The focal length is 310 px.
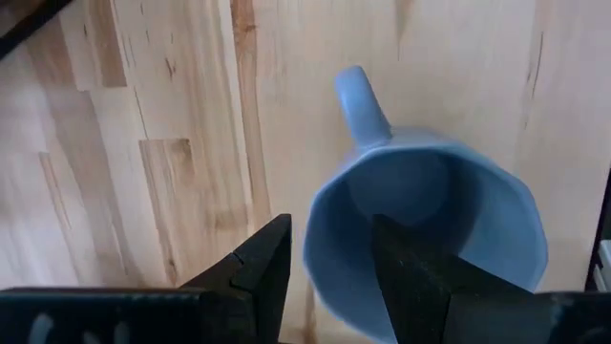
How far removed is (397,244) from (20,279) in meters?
0.396

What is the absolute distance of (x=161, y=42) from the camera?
0.699 feet

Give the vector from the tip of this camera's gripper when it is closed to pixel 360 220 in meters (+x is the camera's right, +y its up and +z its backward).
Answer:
(0.025, -0.011, -0.096)

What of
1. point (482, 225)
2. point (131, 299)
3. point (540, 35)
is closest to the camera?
point (131, 299)

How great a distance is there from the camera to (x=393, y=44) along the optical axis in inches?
7.36

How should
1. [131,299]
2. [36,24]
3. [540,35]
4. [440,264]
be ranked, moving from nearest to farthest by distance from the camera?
1. [131,299]
2. [440,264]
3. [540,35]
4. [36,24]

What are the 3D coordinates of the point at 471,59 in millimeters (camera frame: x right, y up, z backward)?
(97, 68, -181)

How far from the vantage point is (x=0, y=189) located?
0.916ft

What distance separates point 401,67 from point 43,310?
196 millimetres

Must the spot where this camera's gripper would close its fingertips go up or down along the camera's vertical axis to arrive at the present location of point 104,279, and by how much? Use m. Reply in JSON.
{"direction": "down", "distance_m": 0.079}

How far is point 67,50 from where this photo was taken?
0.228m

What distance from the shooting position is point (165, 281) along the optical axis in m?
0.273

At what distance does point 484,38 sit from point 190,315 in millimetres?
206

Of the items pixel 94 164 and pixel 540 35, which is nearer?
pixel 540 35

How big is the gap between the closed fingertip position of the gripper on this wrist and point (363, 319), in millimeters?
49

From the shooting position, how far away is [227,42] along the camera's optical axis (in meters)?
0.205

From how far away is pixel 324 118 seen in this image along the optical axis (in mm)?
207

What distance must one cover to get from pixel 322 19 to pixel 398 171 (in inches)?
4.18

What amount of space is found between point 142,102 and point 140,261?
0.458ft

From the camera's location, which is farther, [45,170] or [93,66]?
[45,170]

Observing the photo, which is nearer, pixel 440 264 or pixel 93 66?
pixel 440 264

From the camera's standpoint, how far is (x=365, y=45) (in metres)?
0.190

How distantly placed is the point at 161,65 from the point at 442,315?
22.9cm

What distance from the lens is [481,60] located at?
181 mm

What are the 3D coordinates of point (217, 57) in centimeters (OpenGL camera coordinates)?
(-6.1, 7.9, -20.9)

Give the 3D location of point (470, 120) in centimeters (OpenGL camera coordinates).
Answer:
(10.1, 3.3, -19.1)

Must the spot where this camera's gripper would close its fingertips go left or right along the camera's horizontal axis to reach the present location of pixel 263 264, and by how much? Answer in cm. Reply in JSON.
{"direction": "left", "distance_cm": 2.0}
